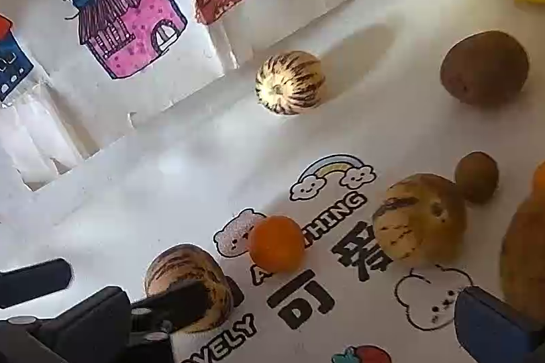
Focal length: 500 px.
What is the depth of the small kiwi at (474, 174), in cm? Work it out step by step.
True span: about 2.8 cm
Edge pixels: (458, 161), (495, 191)
Apparent span = sqrt((495 - 458)^2 + (191 - 161)^2) = 48 px
Depth = focal length * true span / apparent span = 500 * 2.8 / 48 = 29.2 cm
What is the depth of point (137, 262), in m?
0.339
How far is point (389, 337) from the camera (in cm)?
24.7
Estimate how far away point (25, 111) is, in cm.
34.1
